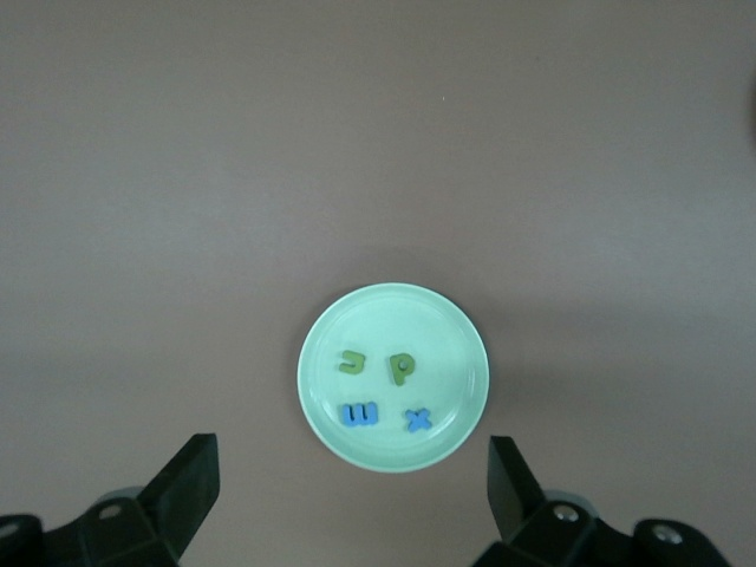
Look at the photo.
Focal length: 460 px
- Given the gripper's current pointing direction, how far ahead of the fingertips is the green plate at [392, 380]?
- 33.1 centimetres
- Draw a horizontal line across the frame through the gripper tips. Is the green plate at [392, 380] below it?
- no
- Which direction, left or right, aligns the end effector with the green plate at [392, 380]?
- right
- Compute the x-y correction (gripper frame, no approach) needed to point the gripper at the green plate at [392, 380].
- 2.2 centimetres to the right and 6.8 centimetres down
